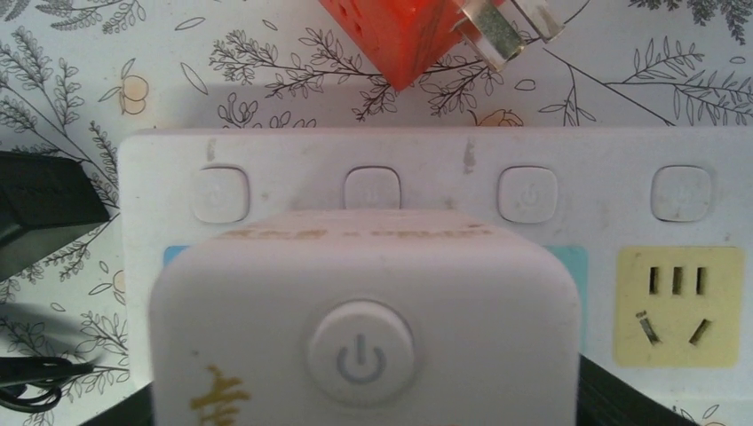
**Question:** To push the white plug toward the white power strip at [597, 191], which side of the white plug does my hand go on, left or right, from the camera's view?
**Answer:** left

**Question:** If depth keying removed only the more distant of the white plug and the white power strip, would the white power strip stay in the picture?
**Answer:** no

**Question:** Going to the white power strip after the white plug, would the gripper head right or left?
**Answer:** right

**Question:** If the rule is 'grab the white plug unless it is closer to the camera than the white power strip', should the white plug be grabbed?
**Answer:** no

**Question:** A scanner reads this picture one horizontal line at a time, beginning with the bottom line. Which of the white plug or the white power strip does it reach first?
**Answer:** the white plug

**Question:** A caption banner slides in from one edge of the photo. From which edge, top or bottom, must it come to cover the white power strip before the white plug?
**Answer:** top

